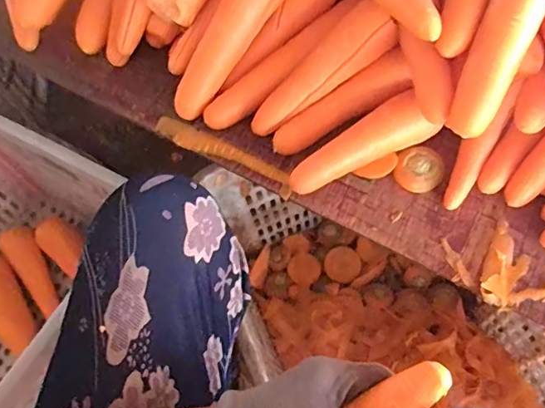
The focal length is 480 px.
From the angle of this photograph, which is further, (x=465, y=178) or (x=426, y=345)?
(x=426, y=345)

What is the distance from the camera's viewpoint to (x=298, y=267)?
802 millimetres

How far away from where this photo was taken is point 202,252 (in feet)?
1.370

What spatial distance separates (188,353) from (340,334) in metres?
0.358

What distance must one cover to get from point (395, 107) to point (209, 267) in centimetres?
24.7

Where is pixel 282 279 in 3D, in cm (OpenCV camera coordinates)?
(2.0, 13.0, 80.3)

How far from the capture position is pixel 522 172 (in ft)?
1.534

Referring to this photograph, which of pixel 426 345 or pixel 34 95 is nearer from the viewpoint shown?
pixel 426 345

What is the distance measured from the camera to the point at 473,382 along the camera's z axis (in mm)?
634

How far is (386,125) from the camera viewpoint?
489 millimetres

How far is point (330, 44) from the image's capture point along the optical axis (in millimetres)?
503

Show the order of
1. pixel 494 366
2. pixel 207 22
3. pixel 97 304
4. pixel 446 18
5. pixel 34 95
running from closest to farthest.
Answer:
pixel 97 304
pixel 446 18
pixel 207 22
pixel 494 366
pixel 34 95

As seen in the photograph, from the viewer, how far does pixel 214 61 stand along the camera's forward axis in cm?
53.1

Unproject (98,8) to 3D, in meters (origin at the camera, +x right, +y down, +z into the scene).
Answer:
(-0.192, -0.218, 0.597)

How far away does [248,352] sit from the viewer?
0.510 meters

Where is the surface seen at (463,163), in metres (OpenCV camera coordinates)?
(0.201, -0.041, 0.484)

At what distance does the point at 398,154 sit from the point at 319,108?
3.80 inches

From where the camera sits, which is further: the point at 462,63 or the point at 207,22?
the point at 207,22

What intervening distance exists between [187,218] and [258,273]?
406 mm

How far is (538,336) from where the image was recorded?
1.862 feet

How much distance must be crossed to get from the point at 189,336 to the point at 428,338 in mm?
423

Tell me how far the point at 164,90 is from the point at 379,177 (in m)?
0.262

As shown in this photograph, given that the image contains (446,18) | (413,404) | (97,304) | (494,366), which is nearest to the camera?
(413,404)
